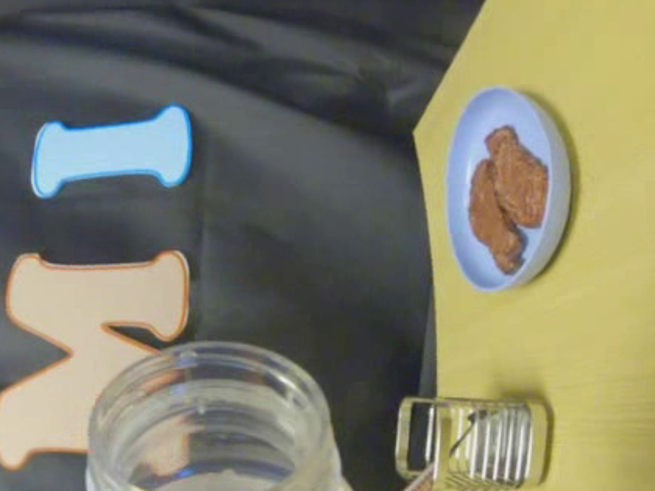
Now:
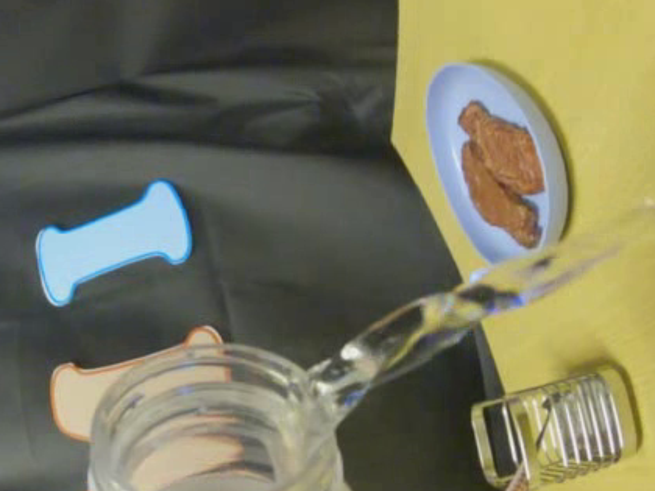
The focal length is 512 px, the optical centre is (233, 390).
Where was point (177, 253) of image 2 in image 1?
[171, 176]
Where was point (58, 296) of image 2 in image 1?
[43, 188]
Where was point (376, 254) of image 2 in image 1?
[359, 229]
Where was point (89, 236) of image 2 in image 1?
[91, 139]
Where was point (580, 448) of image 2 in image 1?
[489, 466]
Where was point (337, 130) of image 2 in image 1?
[364, 106]
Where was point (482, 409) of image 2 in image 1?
[412, 403]
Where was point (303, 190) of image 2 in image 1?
[313, 152]
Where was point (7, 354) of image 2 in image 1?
out of view
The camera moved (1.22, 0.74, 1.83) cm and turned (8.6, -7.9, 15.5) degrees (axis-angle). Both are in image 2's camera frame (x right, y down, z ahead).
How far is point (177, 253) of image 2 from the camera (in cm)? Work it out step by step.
In image 1: (171, 176)
Lens distortion: too large to triangulate
Estimated depth ~ 80.3 cm
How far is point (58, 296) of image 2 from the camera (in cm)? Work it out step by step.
In image 1: (43, 188)
Lens distortion: too large to triangulate
Estimated depth ~ 85.4 cm
